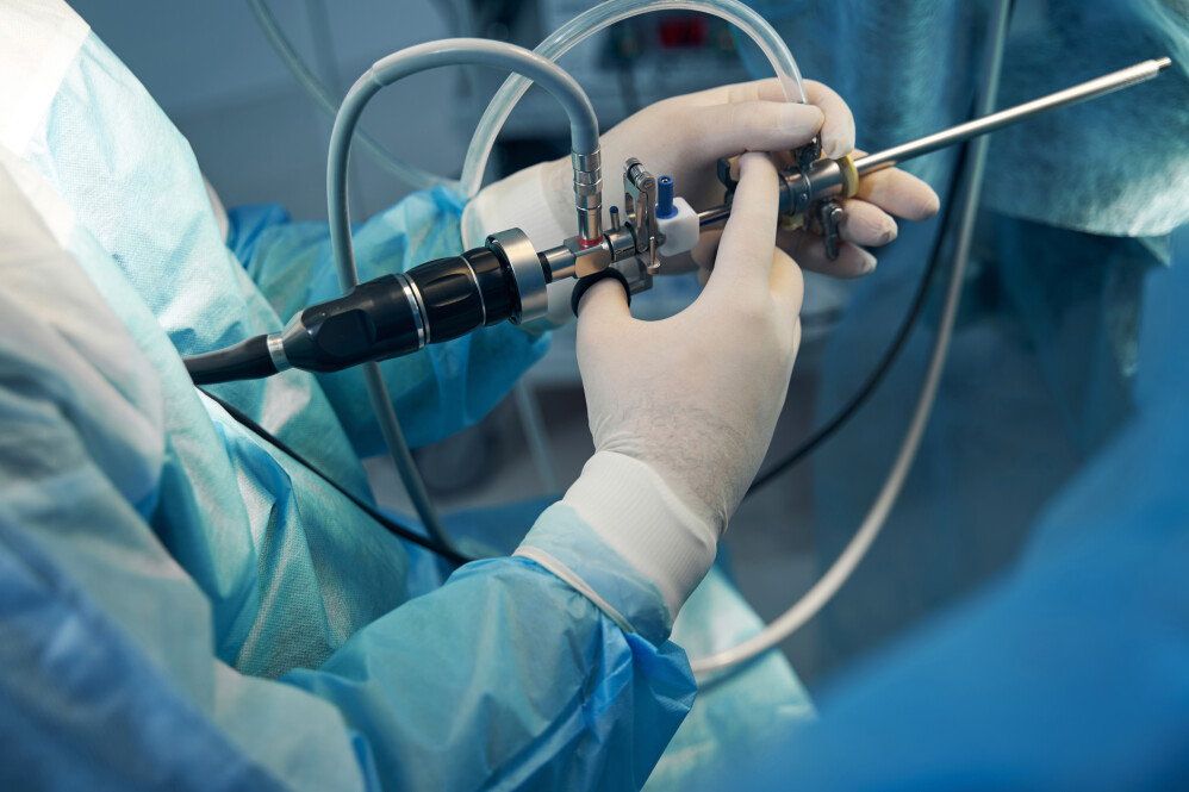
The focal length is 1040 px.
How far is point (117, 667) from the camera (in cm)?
35.7
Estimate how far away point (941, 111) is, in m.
0.726
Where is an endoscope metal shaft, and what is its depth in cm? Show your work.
Pixel: (977, 129)
Edges: (702, 222), (1170, 61)
Apparent size = √((1170 - 702)² + (222 - 61)²) = 495 px
Real size ≈ 27.7 cm
Depth = focal length × real size / apparent size = 1040 × 27.7 / 495 = 58.2 cm
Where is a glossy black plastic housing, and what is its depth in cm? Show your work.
Pixel: (403, 312)
Edges: (286, 350), (510, 279)
Apparent size = √((510 - 286)² + (350 - 279)²) = 235 px
Real size ≈ 11.0 cm
Depth = focal length × real size / apparent size = 1040 × 11.0 / 235 = 48.7 cm
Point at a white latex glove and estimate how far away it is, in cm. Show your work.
Pixel: (689, 397)
Edges: (632, 561), (767, 157)
Apparent size = √((767 - 632)² + (561 - 157)²) = 426 px
Real size ≈ 20.8 cm
Depth = focal length × real size / apparent size = 1040 × 20.8 / 426 = 50.8 cm
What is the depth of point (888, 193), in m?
0.619
